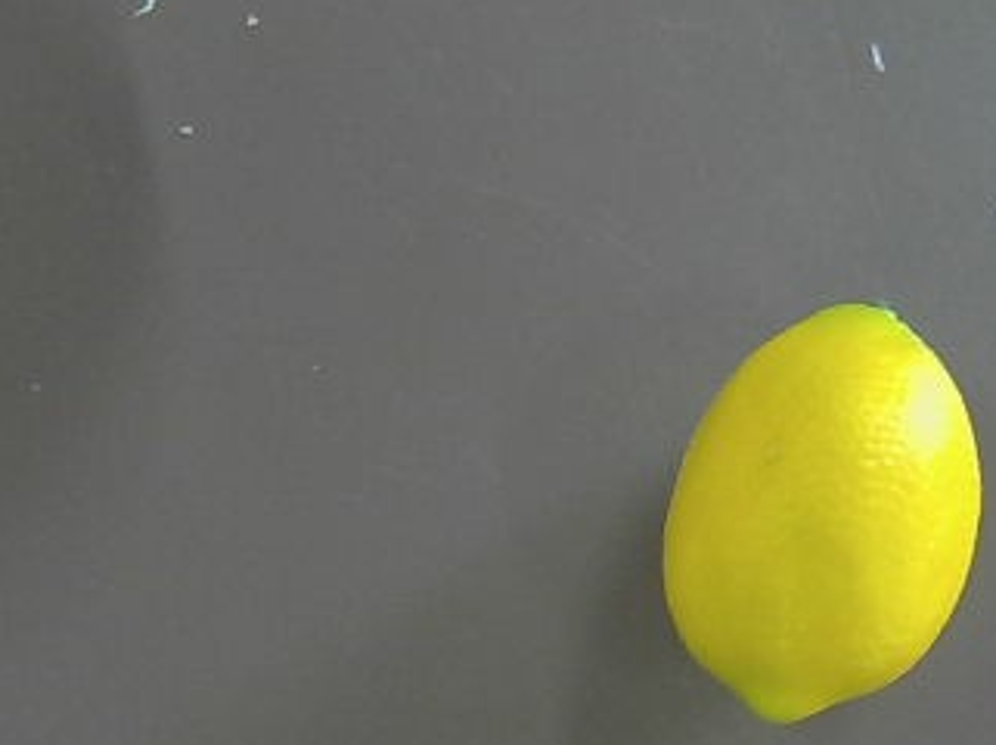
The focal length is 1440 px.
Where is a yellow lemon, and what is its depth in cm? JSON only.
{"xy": [823, 510], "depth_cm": 28.8}
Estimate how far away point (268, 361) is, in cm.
35.0
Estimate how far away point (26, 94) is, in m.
0.35
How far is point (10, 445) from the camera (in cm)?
34.5
